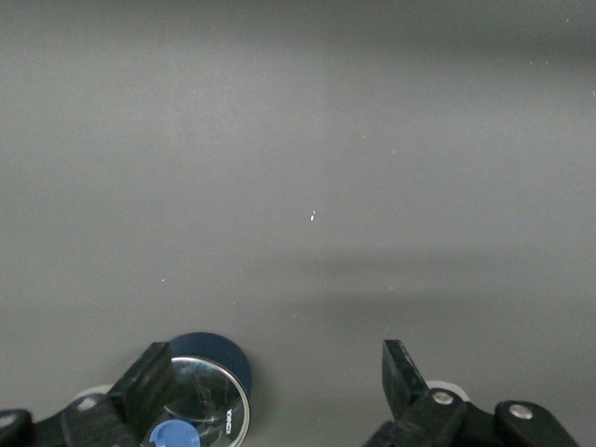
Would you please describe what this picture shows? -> A robot gripper's two black fingers reach in over a plain grey surface, with a round, dark blue object with a shiny rim and a lighter blue part beside the left finger.
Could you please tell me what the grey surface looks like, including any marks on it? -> It is mostly plain and smooth, with a few tiny white specks scattered across it.
Is the point at (209, 390) inside 850 mm of the manipulator's finger tips? (Y/N) -> Y
